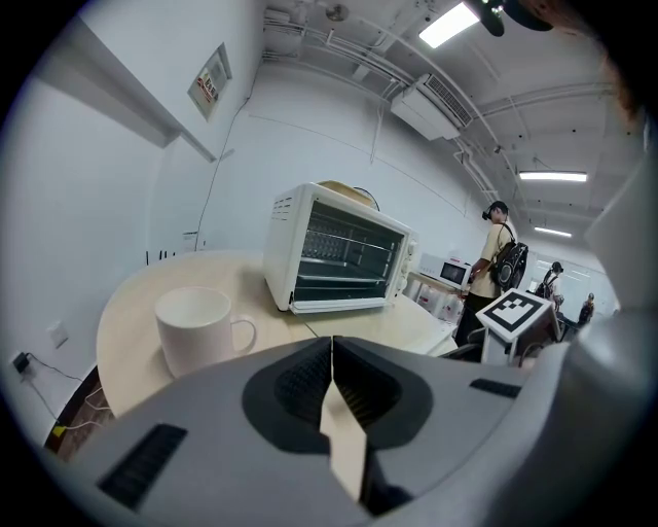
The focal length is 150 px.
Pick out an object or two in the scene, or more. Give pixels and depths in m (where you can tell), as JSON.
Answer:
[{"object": "microwave", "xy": [452, 273], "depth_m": 1.271}, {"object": "person", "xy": [490, 244]}]

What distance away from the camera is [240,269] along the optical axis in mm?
513

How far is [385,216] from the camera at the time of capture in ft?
1.208

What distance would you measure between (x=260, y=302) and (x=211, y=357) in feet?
0.723

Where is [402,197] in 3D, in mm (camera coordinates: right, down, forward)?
(1080, -969, 2029)

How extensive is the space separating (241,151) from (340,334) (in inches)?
75.63

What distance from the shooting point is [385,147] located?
1.765 m

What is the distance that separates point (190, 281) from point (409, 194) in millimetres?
2577

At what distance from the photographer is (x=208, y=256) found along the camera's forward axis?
1.817 ft

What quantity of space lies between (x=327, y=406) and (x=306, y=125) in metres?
2.202

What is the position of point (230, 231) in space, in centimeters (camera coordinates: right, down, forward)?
(-104.4, -35.1, 149.2)

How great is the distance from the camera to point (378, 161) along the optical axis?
1794mm

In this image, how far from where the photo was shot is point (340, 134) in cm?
157.1

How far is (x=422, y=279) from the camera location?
1489 millimetres

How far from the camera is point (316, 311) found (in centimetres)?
33.4

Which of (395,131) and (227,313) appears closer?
(227,313)

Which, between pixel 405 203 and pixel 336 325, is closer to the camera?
pixel 336 325

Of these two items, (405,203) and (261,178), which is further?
(405,203)
